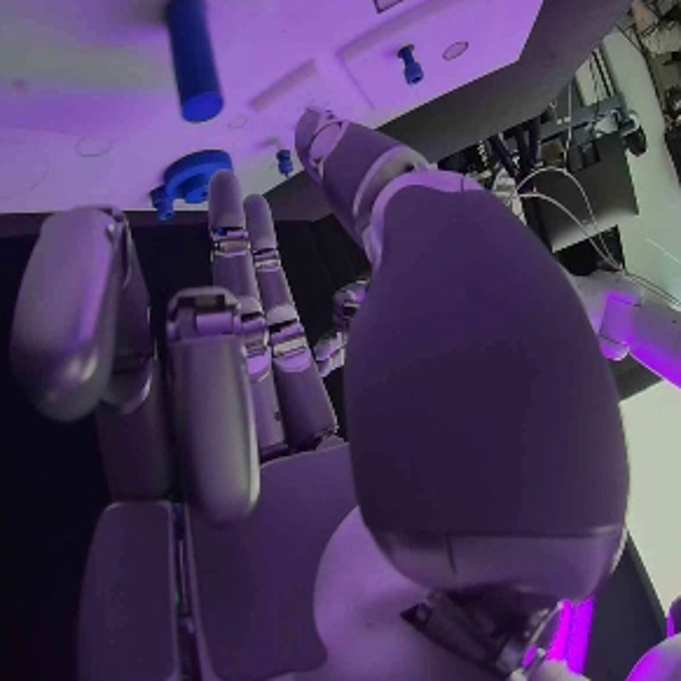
depth reading for the surface at x=574, y=120 (cm)	100.9
true distance the surface at x=380, y=47 to the surface at x=370, y=57 (cm)	1.0
d(the surface at x=256, y=50, the surface at x=574, y=120) (cm)	152.7
camera depth of the surface at x=370, y=57 (cm)	16.6
estimated depth of the surface at x=560, y=29 (cm)	20.2
